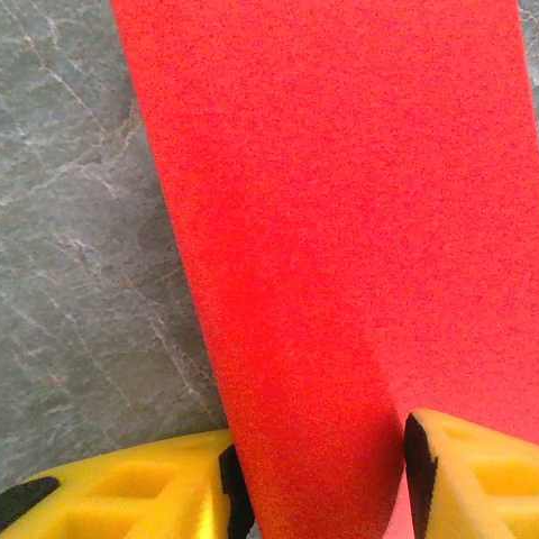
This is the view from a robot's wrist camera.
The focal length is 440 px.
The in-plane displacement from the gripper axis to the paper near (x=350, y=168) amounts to 0.6 cm right and 5.2 cm up.
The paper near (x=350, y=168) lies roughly 5.5 cm from the fingertips.
